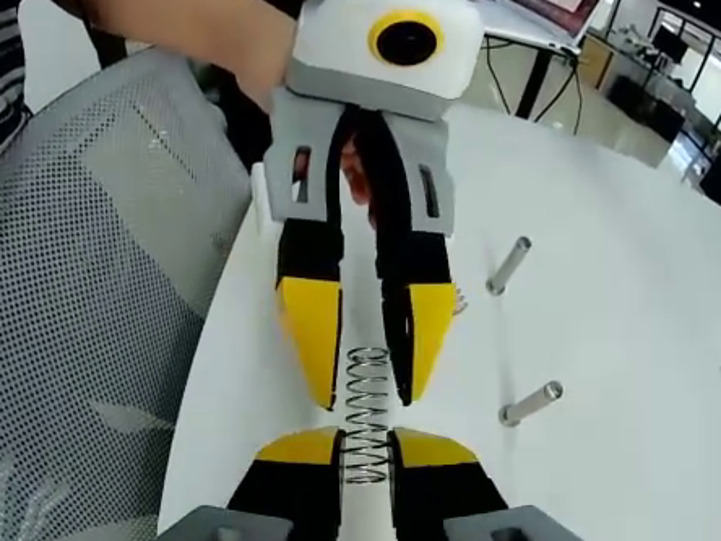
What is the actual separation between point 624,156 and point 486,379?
66.0 centimetres

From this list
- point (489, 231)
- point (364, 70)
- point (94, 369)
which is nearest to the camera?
point (364, 70)

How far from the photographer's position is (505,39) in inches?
16.74

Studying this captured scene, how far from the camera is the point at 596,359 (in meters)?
0.244

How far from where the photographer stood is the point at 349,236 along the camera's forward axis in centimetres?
30.1

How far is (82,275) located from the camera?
162 mm

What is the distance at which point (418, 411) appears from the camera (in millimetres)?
206

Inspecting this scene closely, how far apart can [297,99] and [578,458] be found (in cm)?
28.5

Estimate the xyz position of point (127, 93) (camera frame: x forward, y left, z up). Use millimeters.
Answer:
(185, 169, 134)

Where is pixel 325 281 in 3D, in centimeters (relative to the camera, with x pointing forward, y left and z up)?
(12.6, 1.3, -0.4)

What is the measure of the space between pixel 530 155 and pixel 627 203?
7.47 inches

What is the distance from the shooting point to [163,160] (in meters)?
0.226

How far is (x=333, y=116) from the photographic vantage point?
140mm

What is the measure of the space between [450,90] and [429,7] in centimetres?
4.1

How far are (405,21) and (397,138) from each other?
57mm

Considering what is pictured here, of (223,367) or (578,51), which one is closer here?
(223,367)

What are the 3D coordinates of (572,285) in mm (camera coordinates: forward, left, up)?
(298, -212, -11)

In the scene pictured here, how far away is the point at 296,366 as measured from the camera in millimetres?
218

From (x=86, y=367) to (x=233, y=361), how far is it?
0.101 meters

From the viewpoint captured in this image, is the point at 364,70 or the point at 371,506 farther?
the point at 371,506

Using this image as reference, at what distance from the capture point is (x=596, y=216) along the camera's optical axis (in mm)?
385

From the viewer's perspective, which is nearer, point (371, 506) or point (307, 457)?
point (307, 457)

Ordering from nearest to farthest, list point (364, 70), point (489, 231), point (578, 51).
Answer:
point (364, 70), point (489, 231), point (578, 51)
